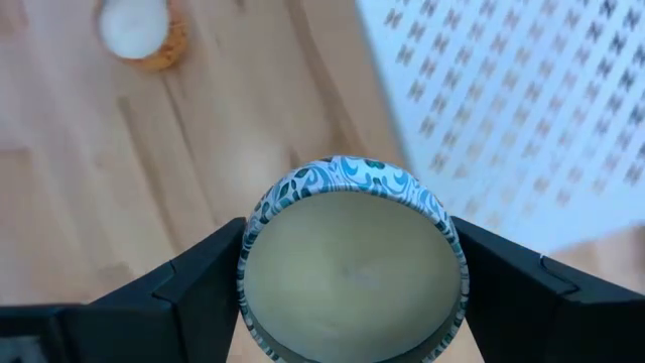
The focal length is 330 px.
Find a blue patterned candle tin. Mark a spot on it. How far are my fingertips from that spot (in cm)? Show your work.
Where the fingertips would meet: at (352, 235), depth ≈ 10.9 cm
Blue patterned candle tin: at (351, 259), depth ≈ 7.8 cm
Ahead = object depth - fingertip depth = 7.8 - 10.9 = -3.1 cm
Right of the fingertips ≈ -0.3 cm
Down from the fingertips ≈ 0.1 cm
Distance = sqrt(ahead^2 + right^2 + down^2) = sqrt((-3.1)^2 + (-0.3)^2 + 0.1^2) = 3.1 cm
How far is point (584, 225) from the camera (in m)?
0.144
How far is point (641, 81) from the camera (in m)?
0.138
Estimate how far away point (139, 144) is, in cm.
27.8
